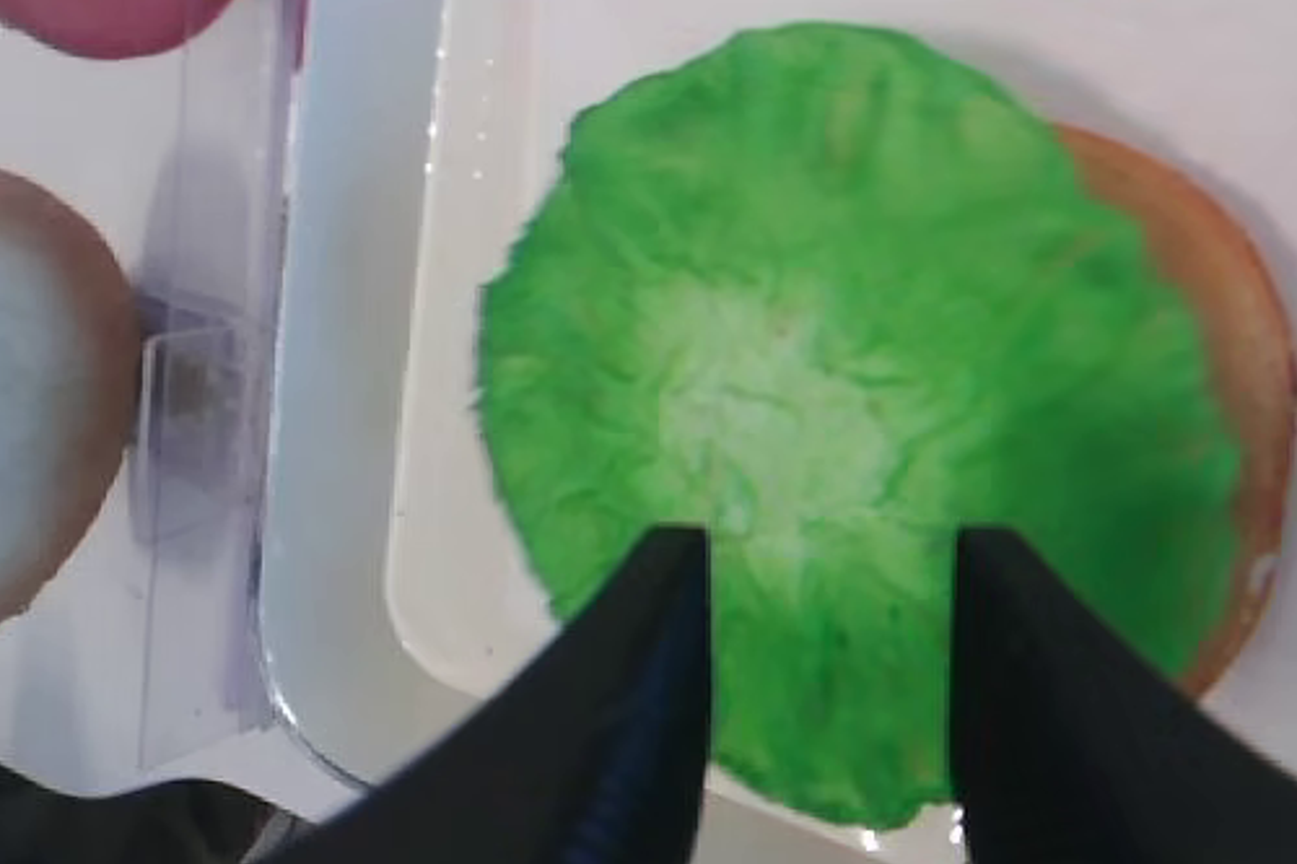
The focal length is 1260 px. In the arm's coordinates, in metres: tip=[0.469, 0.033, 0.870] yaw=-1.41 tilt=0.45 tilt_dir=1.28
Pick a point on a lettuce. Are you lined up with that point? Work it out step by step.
Lettuce: at (852, 403)
Going straight down, the gripper lands at: (1006, 453)
Offset right in the image ≈ -0.025 m
Offset up in the image ≈ 0.004 m
Image right, in the arm's axes = (cos(yaw), sin(yaw)) = (cos(-1.41), sin(-1.41)) = (0.160, -0.987)
Image up, in the arm's axes = (-sin(yaw), cos(yaw)) = (0.987, 0.160)
Move = offset right × image right + offset up × image up = -0.025 × (0.160, -0.987) + 0.004 × (0.987, 0.160) = (0.000, 0.025) m
New position = tip + move = (0.469, 0.033) + (0.000, 0.025) = (0.469, 0.058) m
Distance to move = √(0.000² + 0.025²) = 0.025 m
Lined up (within 0.02 m)? 0.025 ≥ 0.02, so no
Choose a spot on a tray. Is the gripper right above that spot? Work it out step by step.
Tray: at (387, 546)
Going straight down, the gripper lands at: (1006, 453)
Offset right in the image ≈ -0.134 m
Offset up in the image ≈ -0.040 m
Image right, in the arm's axes = (cos(yaw), sin(yaw)) = (cos(-1.41), sin(-1.41)) = (0.160, -0.987)
Image up, in the arm's axes = (-sin(yaw), cos(yaw)) = (0.987, 0.160)
Move = offset right × image right + offset up × image up = -0.134 × (0.160, -0.987) + (-0.040) × (0.987, 0.160) = (-0.061, 0.126) m
New position = tip + move = (0.469, 0.033) + (-0.061, 0.126) = (0.408, 0.159) m
Distance to move = √((-0.061)² + 0.126²) = 0.140 m
Lined up (within 0.02 m)? 0.140 ≥ 0.02, so no
